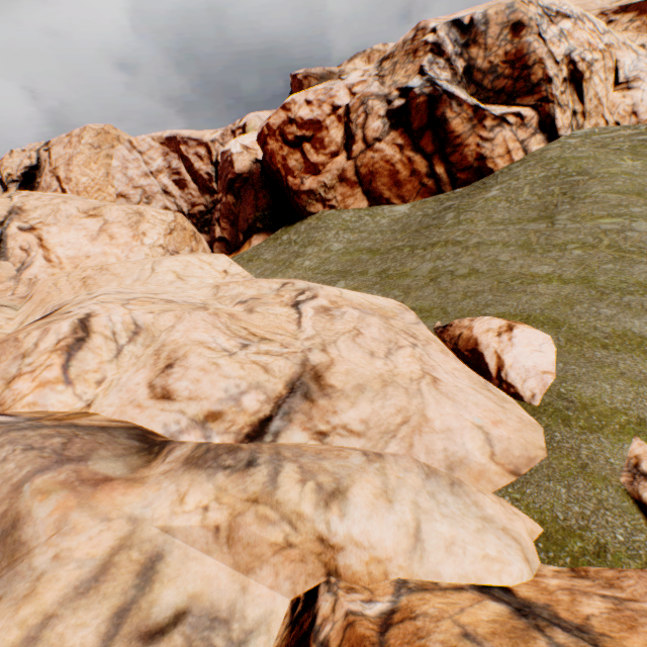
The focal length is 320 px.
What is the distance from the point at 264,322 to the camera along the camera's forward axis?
32.0 ft

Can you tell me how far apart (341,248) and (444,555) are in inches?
880

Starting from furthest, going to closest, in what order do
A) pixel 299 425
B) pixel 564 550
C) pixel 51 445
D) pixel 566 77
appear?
1. pixel 566 77
2. pixel 299 425
3. pixel 51 445
4. pixel 564 550

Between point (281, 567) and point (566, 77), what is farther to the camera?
point (566, 77)

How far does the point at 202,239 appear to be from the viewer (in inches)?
1173

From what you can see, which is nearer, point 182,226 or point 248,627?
point 248,627

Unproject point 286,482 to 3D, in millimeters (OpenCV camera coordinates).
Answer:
(-515, 2221, 4512)

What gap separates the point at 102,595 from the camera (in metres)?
3.57

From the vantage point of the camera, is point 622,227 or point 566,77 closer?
point 622,227

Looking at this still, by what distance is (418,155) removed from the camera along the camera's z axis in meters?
27.6

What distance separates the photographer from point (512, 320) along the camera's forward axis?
33.0 feet

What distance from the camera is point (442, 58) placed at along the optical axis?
88.5 feet

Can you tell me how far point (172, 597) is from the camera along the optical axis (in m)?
3.78

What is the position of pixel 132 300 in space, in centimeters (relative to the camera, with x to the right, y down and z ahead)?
(-614, -73, 1043)

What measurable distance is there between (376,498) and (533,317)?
8.43 metres

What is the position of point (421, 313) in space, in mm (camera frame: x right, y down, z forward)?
(3861, -380, 12805)

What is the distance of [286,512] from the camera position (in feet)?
14.0

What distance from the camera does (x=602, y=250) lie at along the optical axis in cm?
1259

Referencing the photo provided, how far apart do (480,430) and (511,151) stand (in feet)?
92.6

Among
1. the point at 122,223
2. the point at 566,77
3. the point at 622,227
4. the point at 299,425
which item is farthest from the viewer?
the point at 566,77

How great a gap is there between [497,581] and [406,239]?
19531 mm

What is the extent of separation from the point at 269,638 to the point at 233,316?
7476 millimetres

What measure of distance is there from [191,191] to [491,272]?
51.0 m
